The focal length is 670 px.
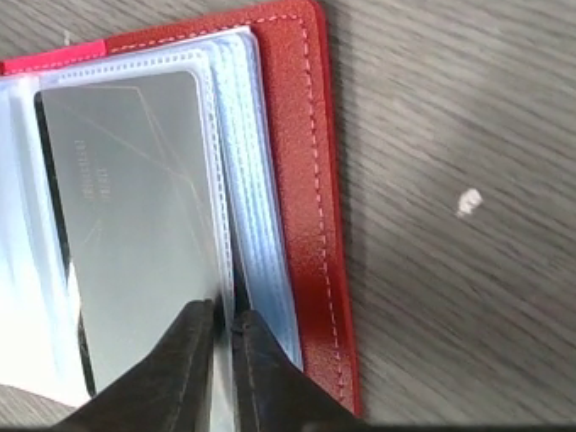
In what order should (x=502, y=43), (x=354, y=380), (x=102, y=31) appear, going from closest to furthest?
(x=502, y=43) < (x=354, y=380) < (x=102, y=31)

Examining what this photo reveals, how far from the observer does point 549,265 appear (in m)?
0.121

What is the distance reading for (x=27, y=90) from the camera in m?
0.171

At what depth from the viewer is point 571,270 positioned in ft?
0.393

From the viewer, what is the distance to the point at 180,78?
0.143 m

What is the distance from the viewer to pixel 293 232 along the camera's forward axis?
0.140 m

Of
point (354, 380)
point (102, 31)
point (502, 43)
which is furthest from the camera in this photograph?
point (102, 31)

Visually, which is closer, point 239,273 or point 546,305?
point 546,305

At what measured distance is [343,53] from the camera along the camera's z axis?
0.443 feet

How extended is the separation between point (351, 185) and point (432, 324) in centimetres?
3.3

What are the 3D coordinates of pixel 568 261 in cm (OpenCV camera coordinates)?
(4.9, 0.8, 12.0)

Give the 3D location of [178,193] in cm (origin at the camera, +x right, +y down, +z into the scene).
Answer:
(-2.5, -0.5, 14.9)

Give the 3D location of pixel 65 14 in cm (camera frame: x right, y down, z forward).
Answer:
(-5.9, -5.4, 17.4)

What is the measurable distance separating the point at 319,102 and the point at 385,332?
50mm

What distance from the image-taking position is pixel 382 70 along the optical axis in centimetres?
13.1

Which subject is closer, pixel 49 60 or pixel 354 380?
pixel 354 380

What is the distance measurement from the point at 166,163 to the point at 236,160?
0.061ft

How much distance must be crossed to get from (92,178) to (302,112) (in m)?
0.060

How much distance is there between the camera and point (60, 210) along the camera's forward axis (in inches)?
6.81

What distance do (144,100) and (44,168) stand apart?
42mm

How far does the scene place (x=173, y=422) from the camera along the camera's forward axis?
81mm

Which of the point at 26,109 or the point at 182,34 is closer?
the point at 182,34

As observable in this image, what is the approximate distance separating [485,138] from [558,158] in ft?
0.042
